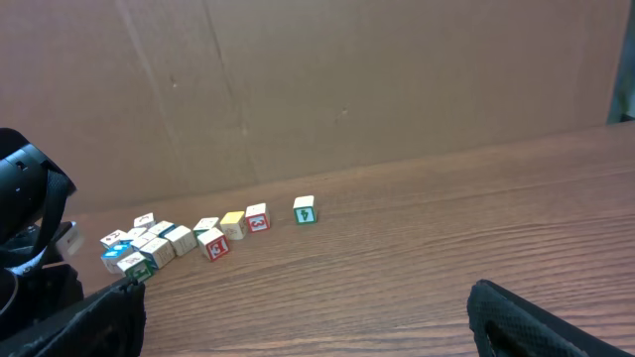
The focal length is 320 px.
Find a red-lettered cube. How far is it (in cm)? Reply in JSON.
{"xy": [214, 244], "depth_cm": 44.1}
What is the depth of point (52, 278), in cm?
27.8
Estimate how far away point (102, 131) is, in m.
0.62
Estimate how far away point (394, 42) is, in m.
0.54
